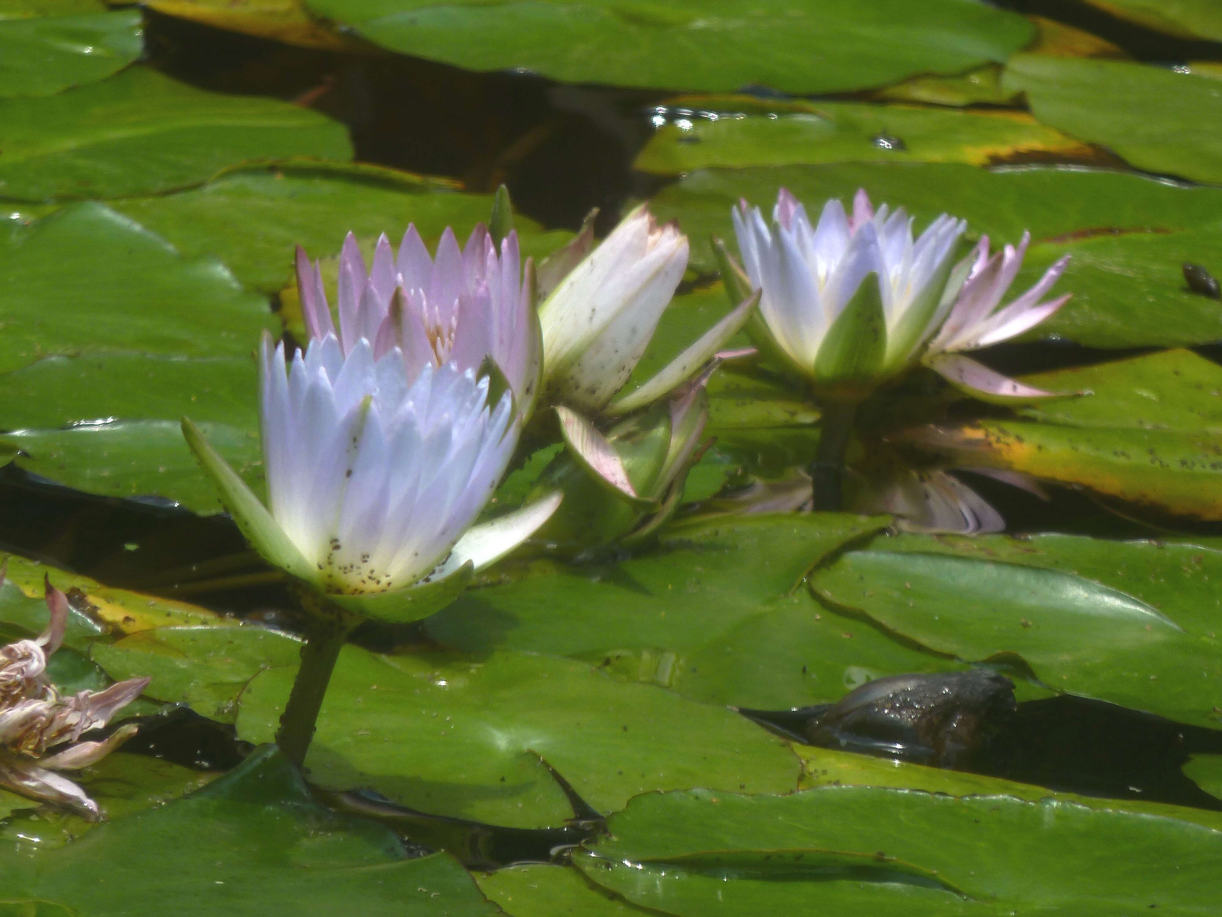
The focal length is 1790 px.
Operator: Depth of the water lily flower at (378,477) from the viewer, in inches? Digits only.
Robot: 20.7
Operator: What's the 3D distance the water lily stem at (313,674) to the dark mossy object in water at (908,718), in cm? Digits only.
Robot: 22.7
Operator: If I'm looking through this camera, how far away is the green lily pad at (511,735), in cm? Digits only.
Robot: 61.9
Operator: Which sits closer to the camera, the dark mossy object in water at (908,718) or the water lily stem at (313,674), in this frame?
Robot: water lily stem
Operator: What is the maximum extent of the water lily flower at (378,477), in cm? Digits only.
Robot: 10.5
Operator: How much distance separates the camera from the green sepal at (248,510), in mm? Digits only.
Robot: 521
